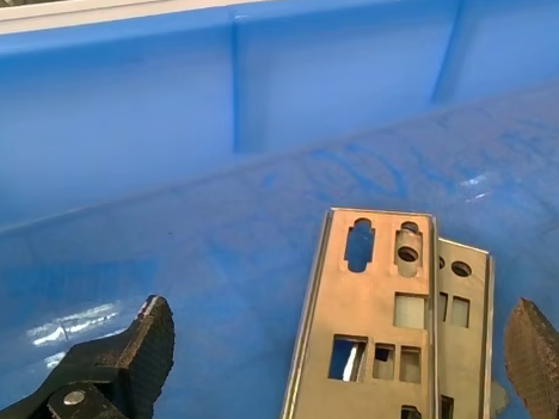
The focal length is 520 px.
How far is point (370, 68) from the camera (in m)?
0.294
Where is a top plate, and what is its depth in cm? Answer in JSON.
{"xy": [367, 388], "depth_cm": 18.5}
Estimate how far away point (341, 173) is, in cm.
29.5
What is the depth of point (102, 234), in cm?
24.8
